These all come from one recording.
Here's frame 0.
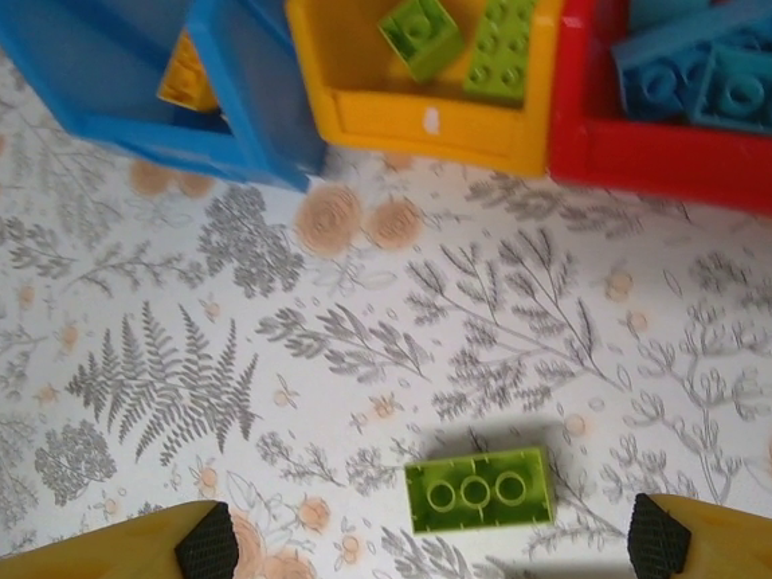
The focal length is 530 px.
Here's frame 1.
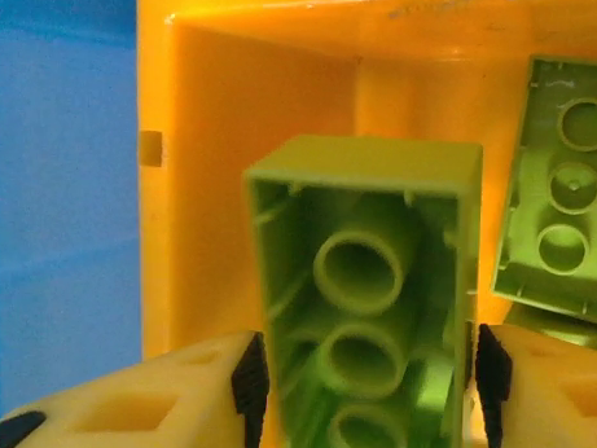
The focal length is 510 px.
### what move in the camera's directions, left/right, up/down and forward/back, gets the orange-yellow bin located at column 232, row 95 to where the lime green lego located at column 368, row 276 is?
Right 0.029 meters, then down 0.033 meters, then back 0.023 meters.

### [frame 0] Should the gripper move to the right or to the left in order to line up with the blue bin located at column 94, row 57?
Left.

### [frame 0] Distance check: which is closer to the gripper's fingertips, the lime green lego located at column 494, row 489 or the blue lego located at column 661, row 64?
The lime green lego.

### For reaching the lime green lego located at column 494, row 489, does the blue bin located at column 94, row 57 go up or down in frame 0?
Down.

